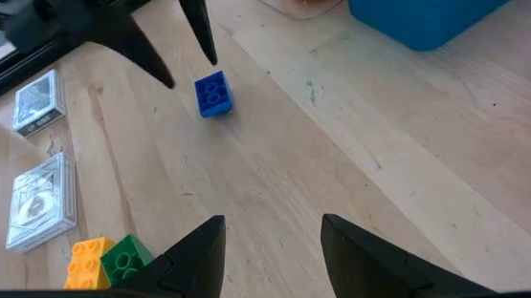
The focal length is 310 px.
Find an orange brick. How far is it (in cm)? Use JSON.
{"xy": [86, 277], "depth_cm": 24.3}
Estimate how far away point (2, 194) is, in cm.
36.6
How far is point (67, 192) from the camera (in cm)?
31.1
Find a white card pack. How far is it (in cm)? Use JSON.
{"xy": [44, 206], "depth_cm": 30.3}
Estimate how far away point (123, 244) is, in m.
0.245
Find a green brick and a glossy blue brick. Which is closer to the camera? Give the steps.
Green brick: at (127, 257), depth: about 24.1 cm
Glossy blue brick: at (214, 95), depth: about 30.3 cm
Depths: 24.1 < 30.3
Closer to the camera: green brick
